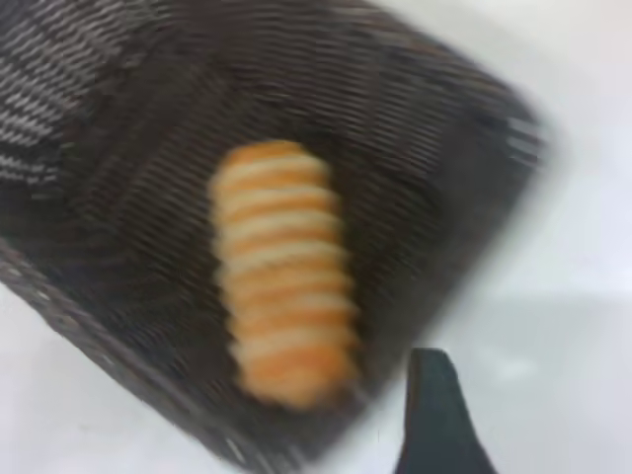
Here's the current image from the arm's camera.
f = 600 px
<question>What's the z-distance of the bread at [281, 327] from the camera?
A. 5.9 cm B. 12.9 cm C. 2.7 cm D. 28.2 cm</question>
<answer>D</answer>
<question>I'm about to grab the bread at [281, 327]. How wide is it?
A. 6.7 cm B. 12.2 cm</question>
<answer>A</answer>
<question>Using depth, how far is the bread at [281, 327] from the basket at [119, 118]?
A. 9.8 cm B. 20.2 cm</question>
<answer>B</answer>
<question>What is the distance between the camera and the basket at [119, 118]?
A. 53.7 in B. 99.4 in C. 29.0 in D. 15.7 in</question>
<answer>D</answer>
